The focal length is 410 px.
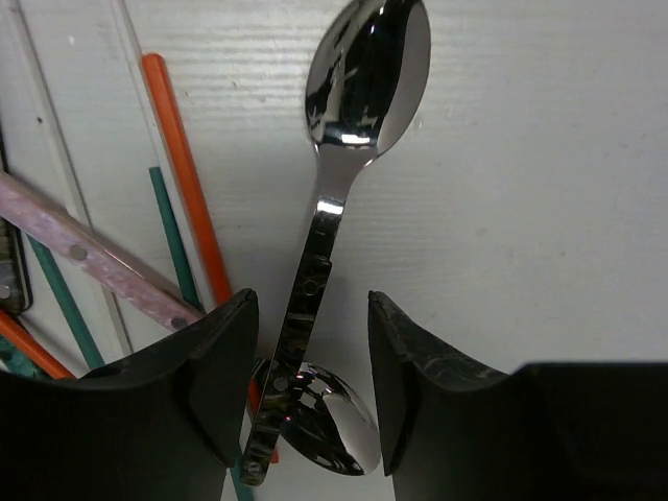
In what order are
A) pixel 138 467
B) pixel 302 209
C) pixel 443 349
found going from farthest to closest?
1. pixel 302 209
2. pixel 443 349
3. pixel 138 467

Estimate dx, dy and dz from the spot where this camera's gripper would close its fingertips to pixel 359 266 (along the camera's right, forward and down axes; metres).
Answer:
(0.020, 0.028, -0.011)

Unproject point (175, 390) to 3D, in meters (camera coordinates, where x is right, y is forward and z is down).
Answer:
(-0.026, 0.072, 0.024)

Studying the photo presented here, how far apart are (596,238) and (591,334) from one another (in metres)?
0.05

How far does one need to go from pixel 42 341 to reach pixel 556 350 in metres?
0.24

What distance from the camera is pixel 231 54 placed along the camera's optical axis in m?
0.15

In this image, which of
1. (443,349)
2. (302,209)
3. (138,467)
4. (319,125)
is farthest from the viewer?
(302,209)

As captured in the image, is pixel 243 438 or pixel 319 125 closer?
pixel 319 125

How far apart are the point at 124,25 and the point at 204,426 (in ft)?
0.46

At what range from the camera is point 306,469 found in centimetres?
20.7

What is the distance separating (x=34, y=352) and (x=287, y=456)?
124mm

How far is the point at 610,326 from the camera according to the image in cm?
19.5

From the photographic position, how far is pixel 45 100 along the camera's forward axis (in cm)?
15.1

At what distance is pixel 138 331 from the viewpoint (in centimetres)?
17.9

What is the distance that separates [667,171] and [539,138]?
6.1 centimetres

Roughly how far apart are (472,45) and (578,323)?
0.443 ft

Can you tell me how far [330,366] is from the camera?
7.51 inches

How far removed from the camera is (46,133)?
15.4cm

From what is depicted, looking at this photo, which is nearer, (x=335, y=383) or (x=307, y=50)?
(x=307, y=50)

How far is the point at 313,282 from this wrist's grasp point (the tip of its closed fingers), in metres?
0.01

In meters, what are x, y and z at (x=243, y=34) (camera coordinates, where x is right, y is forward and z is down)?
(-0.030, 0.149, -0.081)

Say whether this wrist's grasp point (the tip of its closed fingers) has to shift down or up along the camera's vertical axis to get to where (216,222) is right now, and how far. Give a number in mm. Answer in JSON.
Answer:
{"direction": "up", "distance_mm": 30}

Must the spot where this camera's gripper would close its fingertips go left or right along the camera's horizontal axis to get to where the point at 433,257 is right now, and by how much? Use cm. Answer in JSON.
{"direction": "right", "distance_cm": 5.2}

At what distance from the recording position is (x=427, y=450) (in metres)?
0.06

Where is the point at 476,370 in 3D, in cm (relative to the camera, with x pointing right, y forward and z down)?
(2.8, 7.6, 2.2)

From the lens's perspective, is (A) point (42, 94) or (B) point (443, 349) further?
(A) point (42, 94)

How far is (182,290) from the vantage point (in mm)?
173
